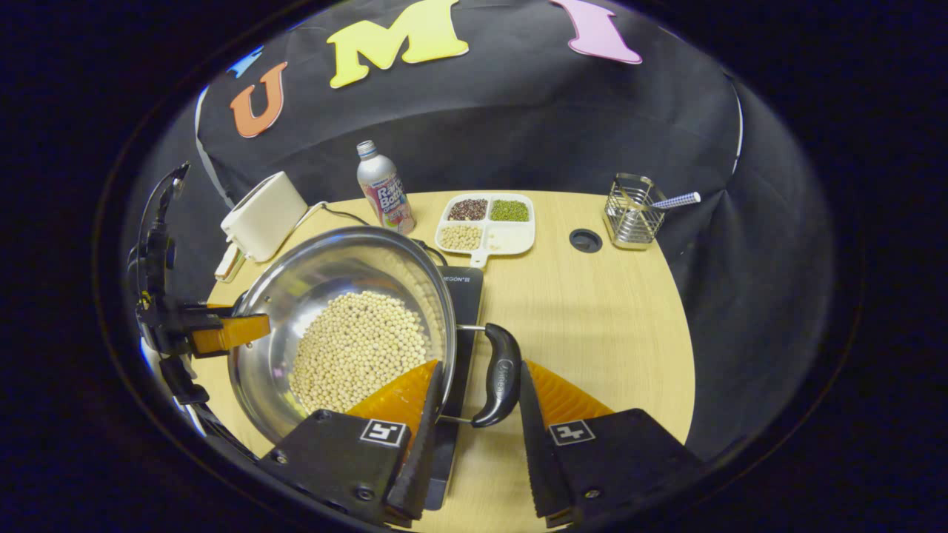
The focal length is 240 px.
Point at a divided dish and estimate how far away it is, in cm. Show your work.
Location: (488, 223)
Edge pixels: (436, 230), (535, 230)
Size in the image = 535 - 436 = 99 px
True size ≈ 15.9 cm
Depth = focal length × true size / size in the image = 240 × 15.9 / 99 = 38.5 cm
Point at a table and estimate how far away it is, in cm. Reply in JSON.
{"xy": [585, 240], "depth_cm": 33.1}
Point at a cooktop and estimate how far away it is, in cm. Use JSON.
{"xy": [463, 295], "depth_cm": 25.2}
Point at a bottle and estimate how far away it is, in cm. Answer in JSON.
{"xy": [383, 189], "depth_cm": 32.2}
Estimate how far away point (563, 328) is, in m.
0.254
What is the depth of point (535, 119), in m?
0.378
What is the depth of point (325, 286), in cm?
23.7
